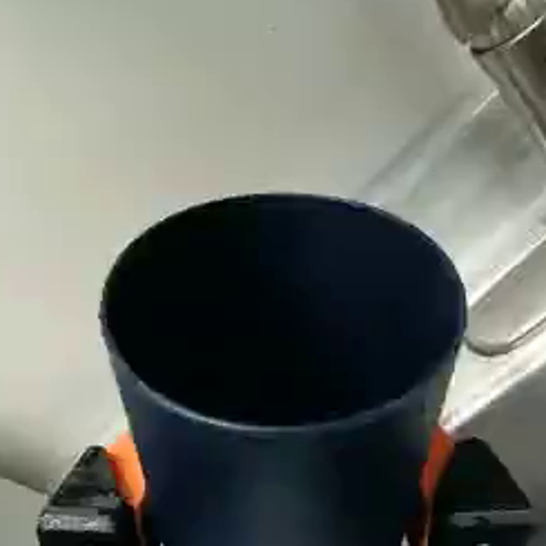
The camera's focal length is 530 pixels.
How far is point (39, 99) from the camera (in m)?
0.35
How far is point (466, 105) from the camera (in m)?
0.38
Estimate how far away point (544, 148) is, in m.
0.30
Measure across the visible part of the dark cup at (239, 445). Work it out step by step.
Physical span: about 6.4 cm
Edges: (130, 419), (418, 489)
Span in pixels = sqrt((418 - 130)^2 + (489 - 419)^2) = 296 px
